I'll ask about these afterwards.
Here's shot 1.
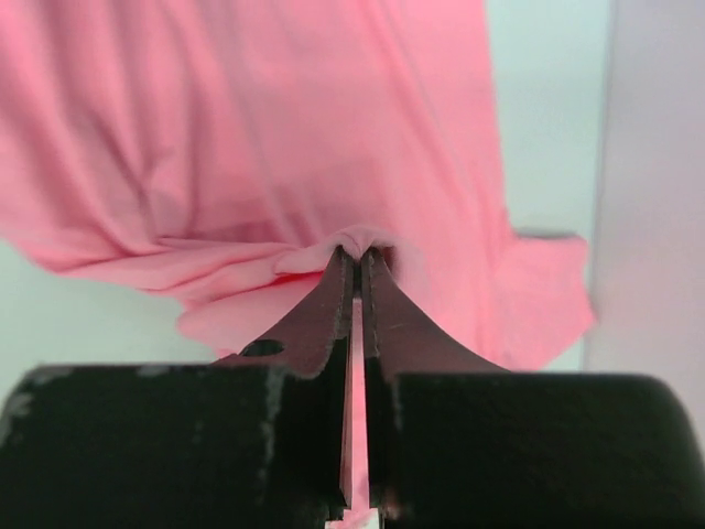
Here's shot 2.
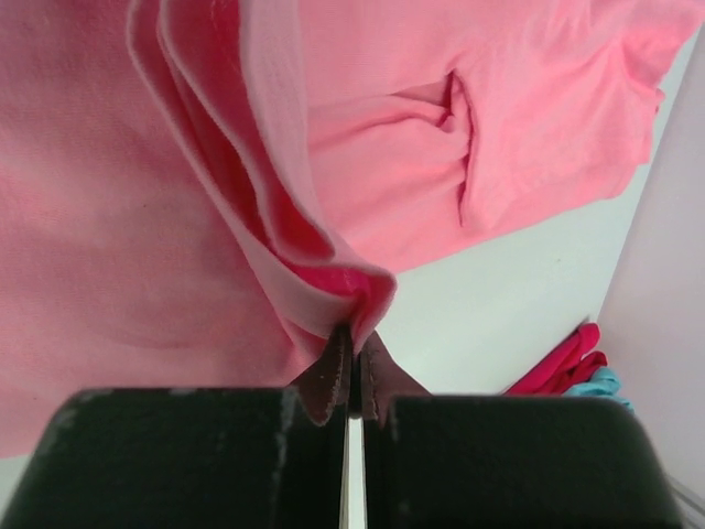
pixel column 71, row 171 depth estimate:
4.7in
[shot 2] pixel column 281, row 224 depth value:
5.3in
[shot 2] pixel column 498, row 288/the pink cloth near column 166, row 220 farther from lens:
pixel column 498, row 288
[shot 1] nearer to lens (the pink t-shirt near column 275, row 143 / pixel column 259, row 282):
pixel column 259, row 282
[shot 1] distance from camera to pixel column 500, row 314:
16.2in
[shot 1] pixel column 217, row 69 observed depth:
9.7in
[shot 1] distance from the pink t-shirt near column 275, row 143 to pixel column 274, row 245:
2.8in
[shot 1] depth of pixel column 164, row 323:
10.0in
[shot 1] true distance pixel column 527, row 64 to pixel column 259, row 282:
12.4in
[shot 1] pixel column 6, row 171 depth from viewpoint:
8.2in
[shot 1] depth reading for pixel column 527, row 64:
14.9in
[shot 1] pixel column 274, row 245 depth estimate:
9.6in
